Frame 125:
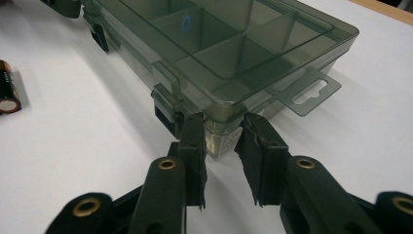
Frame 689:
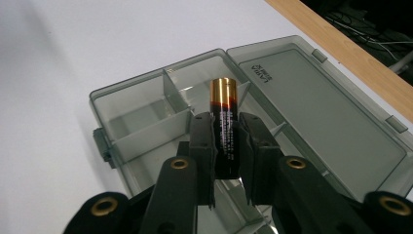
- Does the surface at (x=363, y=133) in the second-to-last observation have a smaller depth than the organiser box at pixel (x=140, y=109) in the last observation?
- yep
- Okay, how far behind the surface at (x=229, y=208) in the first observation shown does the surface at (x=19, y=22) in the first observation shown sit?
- 3.9 inches
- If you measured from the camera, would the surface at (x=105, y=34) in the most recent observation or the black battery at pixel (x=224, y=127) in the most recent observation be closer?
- the black battery at pixel (x=224, y=127) in the most recent observation
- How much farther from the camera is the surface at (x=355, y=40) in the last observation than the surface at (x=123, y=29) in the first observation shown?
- 52.1 inches
